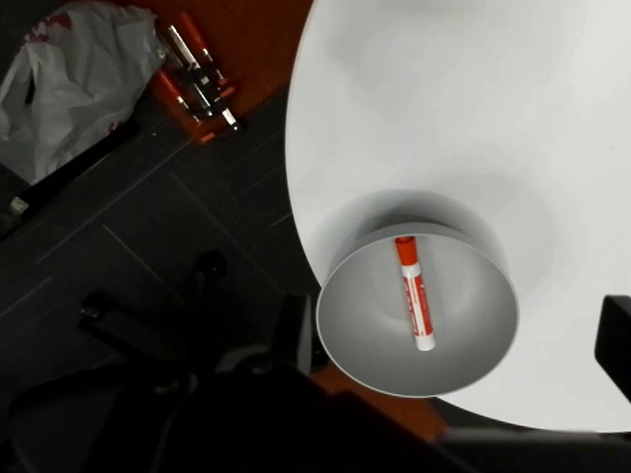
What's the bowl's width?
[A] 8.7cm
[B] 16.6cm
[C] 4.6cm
B
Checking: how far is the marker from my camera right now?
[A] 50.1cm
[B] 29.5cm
A
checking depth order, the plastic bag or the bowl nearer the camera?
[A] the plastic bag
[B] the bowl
B
